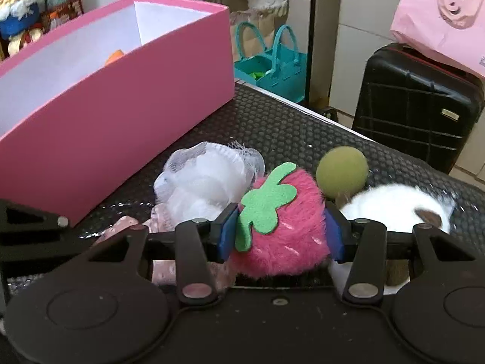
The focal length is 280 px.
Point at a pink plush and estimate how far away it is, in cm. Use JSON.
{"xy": [297, 246], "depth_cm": 12.1}
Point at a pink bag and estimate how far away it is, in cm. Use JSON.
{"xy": [454, 17], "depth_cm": 57.8}
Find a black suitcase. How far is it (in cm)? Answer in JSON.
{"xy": [419, 106], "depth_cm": 69.0}
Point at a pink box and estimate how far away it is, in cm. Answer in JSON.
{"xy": [68, 125], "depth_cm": 16.1}
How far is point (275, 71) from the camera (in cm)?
99.7
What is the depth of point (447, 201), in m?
0.21
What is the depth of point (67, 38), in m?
0.27
